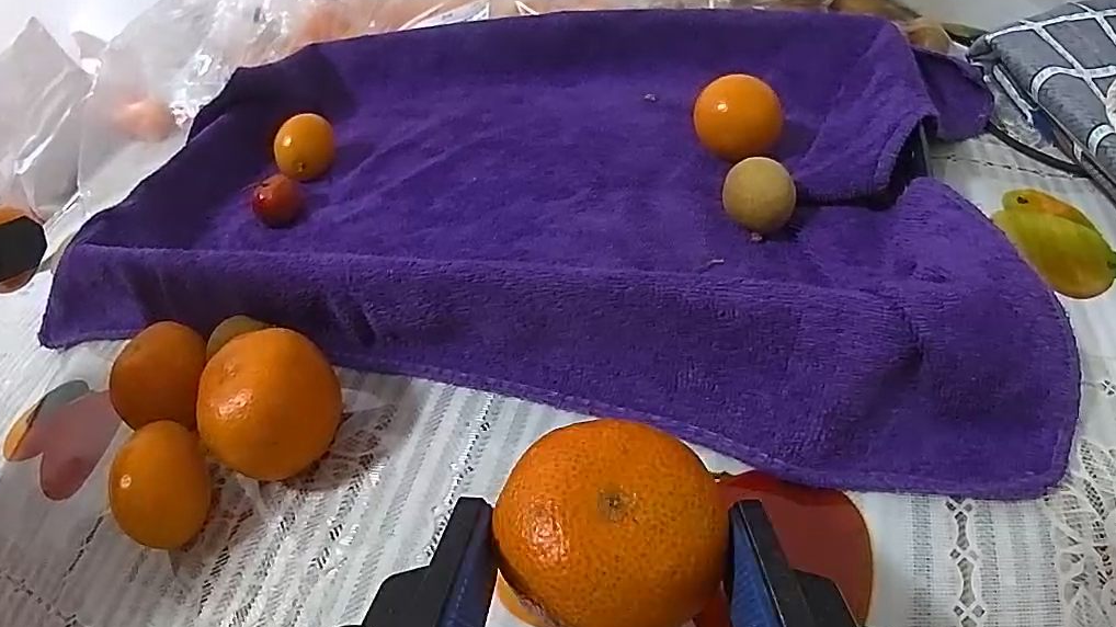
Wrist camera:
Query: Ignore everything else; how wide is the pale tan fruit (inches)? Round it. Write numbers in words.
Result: one inch
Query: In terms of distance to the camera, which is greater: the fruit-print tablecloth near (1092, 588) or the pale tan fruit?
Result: the pale tan fruit
